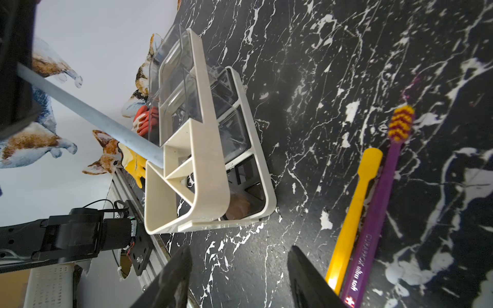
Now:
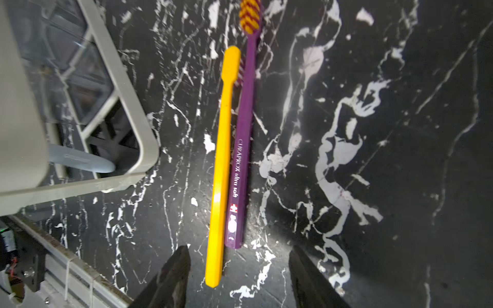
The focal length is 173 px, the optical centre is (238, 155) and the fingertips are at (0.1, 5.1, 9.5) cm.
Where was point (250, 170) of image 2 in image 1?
[373, 266]
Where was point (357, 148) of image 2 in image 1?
out of view
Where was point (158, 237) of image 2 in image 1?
[252, 285]
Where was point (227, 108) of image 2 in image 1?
[361, 202]
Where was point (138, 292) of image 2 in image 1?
out of view
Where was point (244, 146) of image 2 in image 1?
[372, 242]
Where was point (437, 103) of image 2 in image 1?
out of view
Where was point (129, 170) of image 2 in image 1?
[250, 216]
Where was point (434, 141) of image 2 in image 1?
out of view
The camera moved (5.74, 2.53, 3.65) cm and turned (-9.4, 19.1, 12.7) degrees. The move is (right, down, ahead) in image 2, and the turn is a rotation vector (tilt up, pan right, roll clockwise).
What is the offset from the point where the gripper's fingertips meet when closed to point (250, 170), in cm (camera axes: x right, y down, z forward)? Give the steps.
Same point in image 1: (373, 266)
Lens distortion: small
With the camera's turn undone = (373, 266) rotated by (9.4, -19.1, -12.7) degrees = (305, 196)
Disparity in x = 305 - 250 = 55 px
Pixels from centre = 305 - 238 = 67 px
Depth = (focal length · move right - pixels from centre · move ahead) / disparity = (173 · 5.74 - 67 · 3.65) / 55 = (993.02 - 244.55) / 55 = 748.47 / 55 = 13.6 cm
Right of the camera = (x - centre x) · depth / focal length = (250 - 238) · 13.6 / 173 = 0.9 cm
Down from the camera = (y - centre y) · depth / focal length = (170 - 155) · 13.6 / 173 = 1.2 cm
From the fingertips = (right, down, depth) - fingertips = (0.9, 1.2, 13.6) - (0.1, 5.1, 9.5) = (0.8, -3.9, 4.1) cm
Would the fingertips close on that exact spot? no
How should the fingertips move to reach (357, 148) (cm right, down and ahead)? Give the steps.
Same point in image 1: out of view, so can't triangulate
Depth ≈ 11.0 cm
Right of the camera = (x - centre x) · depth / focal length = (357 - 238) · 11.0 / 173 = 7.6 cm
Down from the camera = (y - centre y) · depth / focal length = (148 - 155) · 11.0 / 173 = -0.4 cm
From the fingertips = (right, down, depth) - fingertips = (7.6, -0.4, 11.0) - (0.1, 5.1, 9.5) = (7.5, -5.5, 1.5) cm
Would the fingertips close on that exact spot? no
